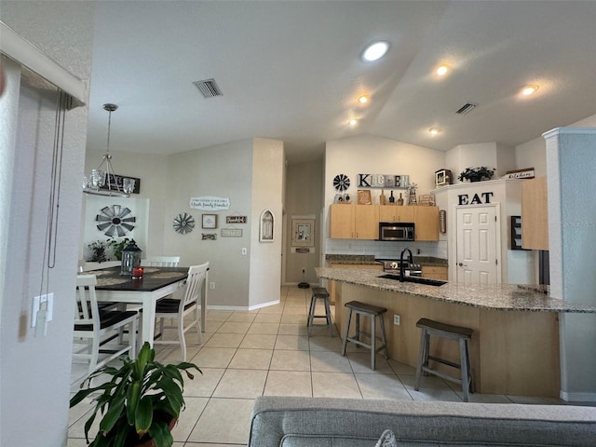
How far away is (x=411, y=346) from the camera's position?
2789 mm

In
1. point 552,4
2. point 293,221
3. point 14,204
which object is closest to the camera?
point 14,204

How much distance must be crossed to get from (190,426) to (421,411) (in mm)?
1700

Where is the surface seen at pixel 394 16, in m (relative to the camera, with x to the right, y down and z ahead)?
(0.95, -2.04, 2.61)

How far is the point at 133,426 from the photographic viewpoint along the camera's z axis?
1.17 m

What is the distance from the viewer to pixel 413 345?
276cm

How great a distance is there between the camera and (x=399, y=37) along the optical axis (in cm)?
294

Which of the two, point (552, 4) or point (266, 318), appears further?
point (266, 318)

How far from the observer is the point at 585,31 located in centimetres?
272

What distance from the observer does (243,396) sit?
87.2 inches

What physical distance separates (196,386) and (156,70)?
10.3 ft

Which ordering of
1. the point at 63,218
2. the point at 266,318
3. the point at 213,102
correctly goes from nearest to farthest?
the point at 63,218 < the point at 213,102 < the point at 266,318

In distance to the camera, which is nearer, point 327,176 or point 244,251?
point 244,251

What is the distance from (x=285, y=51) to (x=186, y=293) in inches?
109

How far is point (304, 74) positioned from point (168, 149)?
3.18 meters

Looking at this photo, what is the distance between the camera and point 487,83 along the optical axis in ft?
12.2

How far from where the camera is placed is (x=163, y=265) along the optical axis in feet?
13.2

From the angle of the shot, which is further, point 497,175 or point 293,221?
point 293,221

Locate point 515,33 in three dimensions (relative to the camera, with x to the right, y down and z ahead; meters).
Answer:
(2.34, -2.05, 2.85)

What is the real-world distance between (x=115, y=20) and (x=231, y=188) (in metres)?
3.05

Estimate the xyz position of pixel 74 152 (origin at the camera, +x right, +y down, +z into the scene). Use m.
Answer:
(-1.09, -0.35, 1.29)

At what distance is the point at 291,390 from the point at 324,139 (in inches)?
187

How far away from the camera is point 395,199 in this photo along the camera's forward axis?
5871 mm
